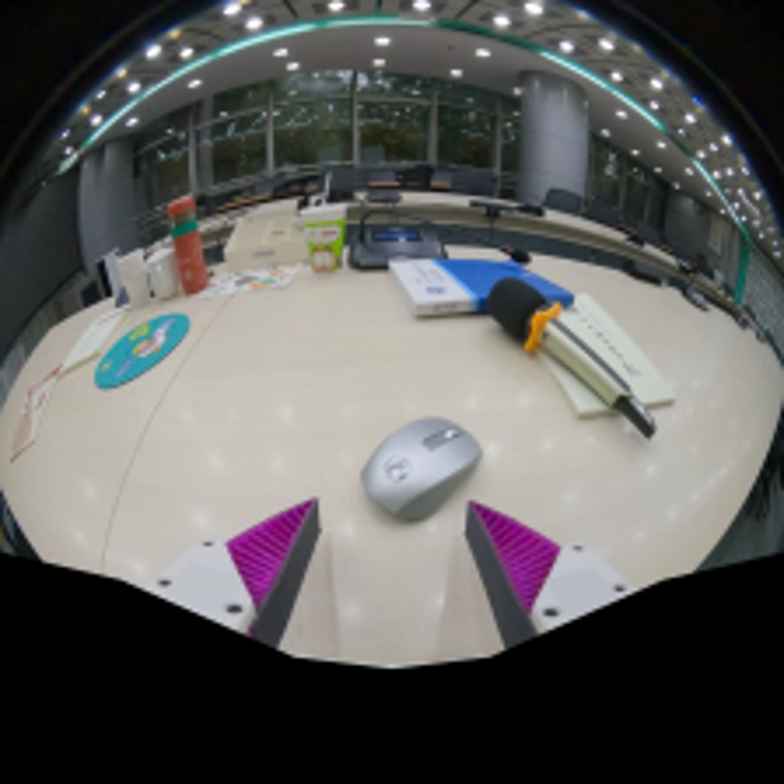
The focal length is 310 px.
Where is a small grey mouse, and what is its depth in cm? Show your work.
Pixel: (421, 460)
Edges: (386, 438), (451, 491)
Size in the image = √((451 − 386)² + (491 − 438)²) = 84 px
Actual size ≈ 6.1 cm
Distance = focal length × actual size / size in the image = 310 × 6.1 / 84 = 22.5 cm
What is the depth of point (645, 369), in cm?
33.3
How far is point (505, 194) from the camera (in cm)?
468.1
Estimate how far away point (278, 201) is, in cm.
213.7
